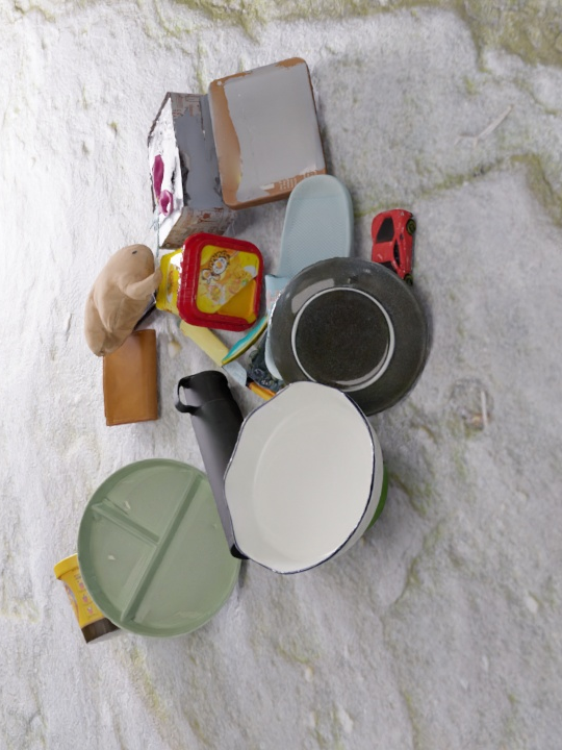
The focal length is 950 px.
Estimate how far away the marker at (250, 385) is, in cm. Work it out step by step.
Edge pixels: (225, 365), (273, 396)
True span across the view ≈ 7.2 cm
Span in pixels = √((273 - 225)² + (396 - 365)²) = 57 px
Distance from the camera = focal length × true span / span in pixels = 950 × 7.2 / 57 = 120.0 cm
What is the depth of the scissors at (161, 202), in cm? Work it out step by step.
Edge pixels: (155, 155), (157, 241)
True span across the view ≈ 11.1 cm
Span in pixels = √((157 - 155)² + (241 - 155)²) = 86 px
Distance from the camera = focal length × true span / span in pixels = 950 × 11.1 / 86 = 122.6 cm
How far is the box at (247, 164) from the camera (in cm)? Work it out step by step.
Edge pixels: (150, 177), (320, 130)
True span across the view ≈ 22.5 cm
Span in pixels = √((320 - 150)² + (177 - 130)²) = 176 px
Distance from the camera = focal length × true span / span in pixels = 950 × 22.5 / 176 = 121.4 cm
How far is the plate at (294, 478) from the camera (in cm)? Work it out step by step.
Edge pixels: (300, 381), (300, 572)
True span across the view ≈ 20.4 cm
Span in pixels = 572 - 381 = 191 px
Distance from the camera = focal length × true span / span in pixels = 950 × 20.4 / 191 = 101.5 cm
